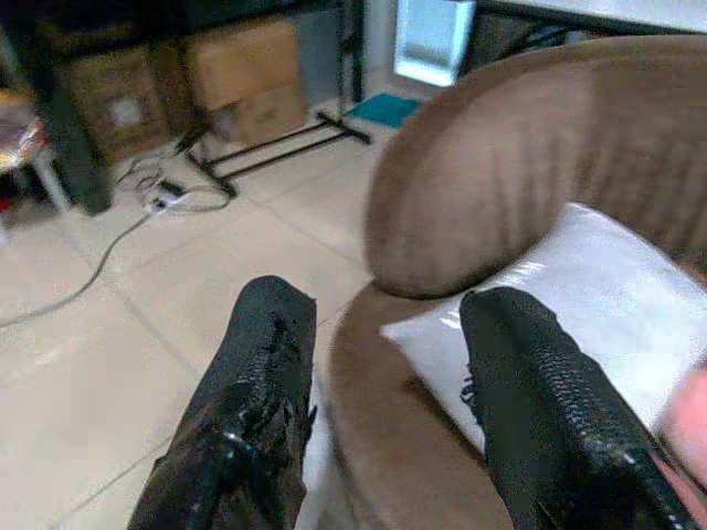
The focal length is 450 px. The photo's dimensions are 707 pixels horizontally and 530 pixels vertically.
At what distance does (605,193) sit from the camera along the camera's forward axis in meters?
0.658

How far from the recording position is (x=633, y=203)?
646mm

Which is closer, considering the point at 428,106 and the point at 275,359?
the point at 275,359

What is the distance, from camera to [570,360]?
69mm

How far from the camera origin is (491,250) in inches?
27.84

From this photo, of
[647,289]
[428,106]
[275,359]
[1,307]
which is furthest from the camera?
[1,307]

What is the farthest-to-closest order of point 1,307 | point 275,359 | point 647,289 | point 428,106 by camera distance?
point 1,307 → point 428,106 → point 647,289 → point 275,359

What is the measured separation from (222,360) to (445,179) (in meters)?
0.594

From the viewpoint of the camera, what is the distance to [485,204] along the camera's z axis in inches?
26.13

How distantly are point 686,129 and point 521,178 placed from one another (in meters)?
0.215

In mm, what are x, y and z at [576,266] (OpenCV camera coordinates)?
(258, 6, 522)

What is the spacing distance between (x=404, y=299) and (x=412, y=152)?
0.768 ft

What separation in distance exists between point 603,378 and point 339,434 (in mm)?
534

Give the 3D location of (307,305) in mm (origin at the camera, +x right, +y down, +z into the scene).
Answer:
(-10, 9, 93)

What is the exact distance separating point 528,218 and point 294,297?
66.7cm

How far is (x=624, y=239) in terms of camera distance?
57.4 cm

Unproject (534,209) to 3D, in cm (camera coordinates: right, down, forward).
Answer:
(27.4, -8.0, 68.6)

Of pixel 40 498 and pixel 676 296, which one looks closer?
pixel 676 296

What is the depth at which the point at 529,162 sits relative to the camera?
65.8 cm

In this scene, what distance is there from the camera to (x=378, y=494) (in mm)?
497

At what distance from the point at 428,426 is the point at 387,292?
9.77 inches

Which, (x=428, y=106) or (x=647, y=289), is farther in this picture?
(x=428, y=106)

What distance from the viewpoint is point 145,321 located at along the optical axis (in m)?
1.179
